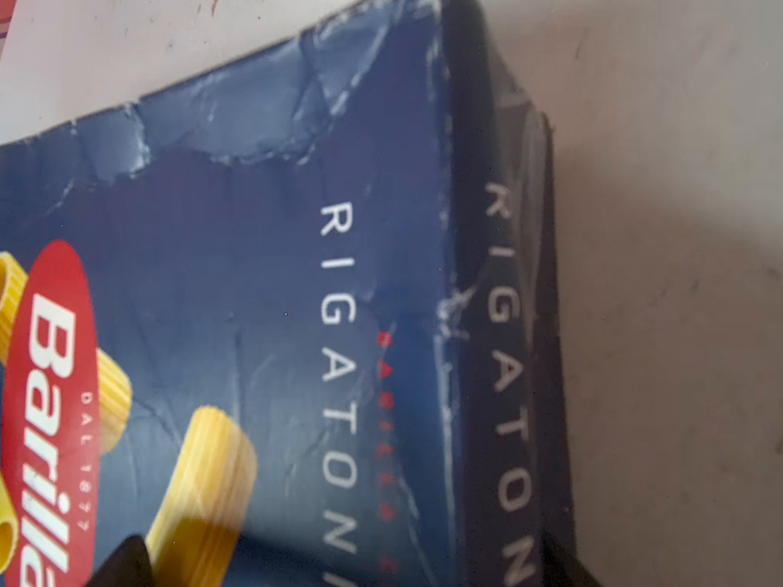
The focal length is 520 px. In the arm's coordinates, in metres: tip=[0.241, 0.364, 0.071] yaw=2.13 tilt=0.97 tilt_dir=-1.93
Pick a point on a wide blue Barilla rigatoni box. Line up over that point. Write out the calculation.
Wide blue Barilla rigatoni box: at (215, 317)
Where the gripper would land: (322, 564)
Error right in the picture ~ -0.003 m
Error up in the picture ~ 0.039 m
Picture right, in the arm's axes = (cos(yaw), sin(yaw)) = (cos(2.13), sin(2.13)) = (-0.531, 0.848)
Picture up, in the arm's axes = (-sin(yaw), cos(yaw)) = (-0.848, -0.531)
Move = error right * picture right + error up * picture up = -0.003 * (-0.531, 0.848) + 0.039 * (-0.848, -0.531) = (-0.031, -0.023) m
New position = tip + move = (0.241, 0.364) + (-0.031, -0.023) = (0.210, 0.341) m
Distance to move = sqrt((-0.031)**2 + (-0.023)**2) = 0.039 m
Lined up already (within 0.02 m)? 0.039 >= 0.02, so no
